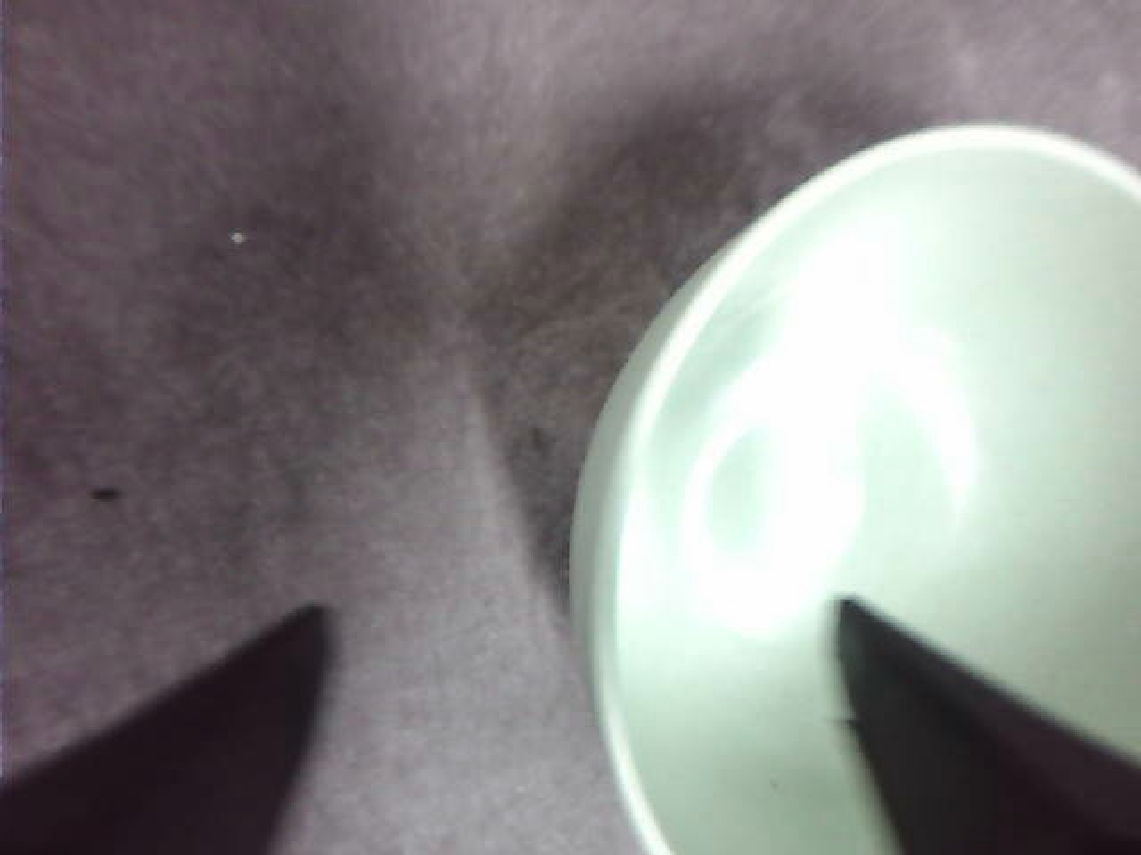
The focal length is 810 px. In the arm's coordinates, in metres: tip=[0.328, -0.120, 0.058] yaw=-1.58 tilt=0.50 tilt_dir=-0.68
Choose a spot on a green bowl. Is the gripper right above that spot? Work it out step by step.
Green bowl: at (881, 408)
Spot straight below the gripper: (590, 623)
Offset right in the picture ≈ 0.075 m
Offset up in the picture ≈ 0.036 m
Picture right, in the arm's axes = (cos(yaw), sin(yaw)) = (cos(-1.58), sin(-1.58)) = (-0.009, -1.000)
Picture up, in the arm's axes = (-sin(yaw), cos(yaw)) = (1.000, -0.009)
Move = offset right * picture right + offset up * picture up = 0.075 * (-0.009, -1.000) + 0.036 * (1.000, -0.009) = (0.035, -0.075) m
Target = tip + move = (0.328, -0.120) + (0.035, -0.075) = (0.363, -0.195) m
Distance to move = sqrt(0.035^2 + (-0.075)^2) = 0.083 m
Lined up (within 0.02 m)? 0.083 >= 0.02, so no
